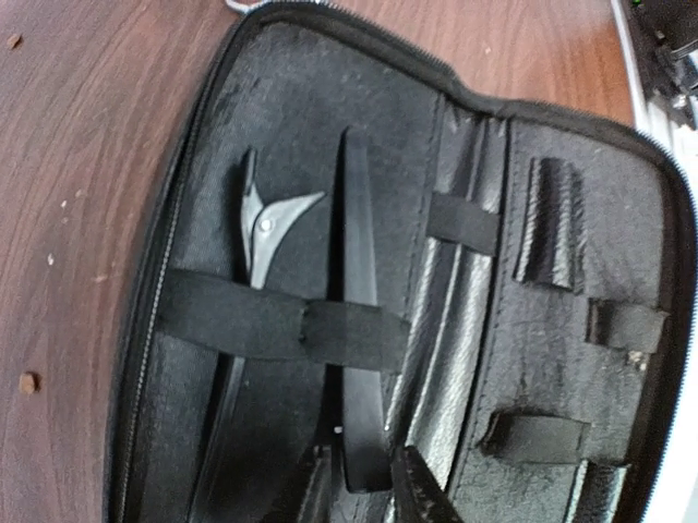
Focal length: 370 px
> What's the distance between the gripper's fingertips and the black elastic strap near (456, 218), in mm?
89 mm
